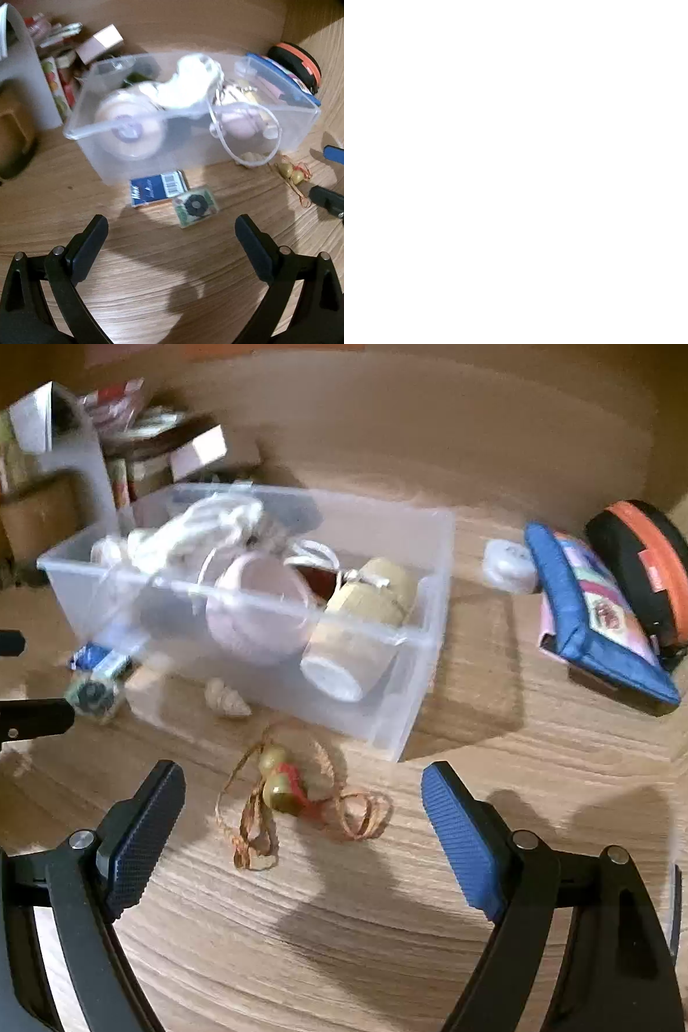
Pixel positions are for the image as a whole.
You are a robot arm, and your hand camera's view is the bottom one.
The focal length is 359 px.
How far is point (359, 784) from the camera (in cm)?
16.5
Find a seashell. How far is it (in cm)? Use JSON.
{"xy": [224, 701], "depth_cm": 18.4}
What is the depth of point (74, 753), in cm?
17.1
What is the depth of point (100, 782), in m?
0.159
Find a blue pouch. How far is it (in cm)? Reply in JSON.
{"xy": [596, 619], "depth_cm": 17.2}
